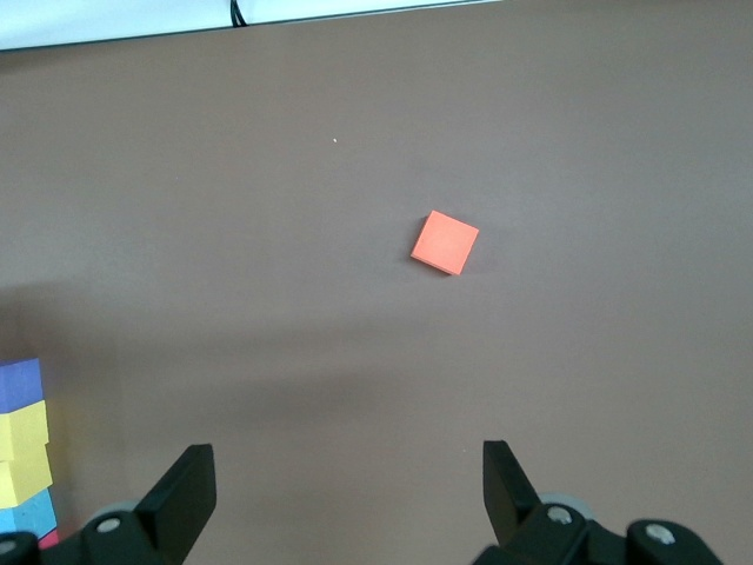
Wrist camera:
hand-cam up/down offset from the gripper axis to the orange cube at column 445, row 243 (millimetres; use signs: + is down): -64
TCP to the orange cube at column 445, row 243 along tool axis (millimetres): 396
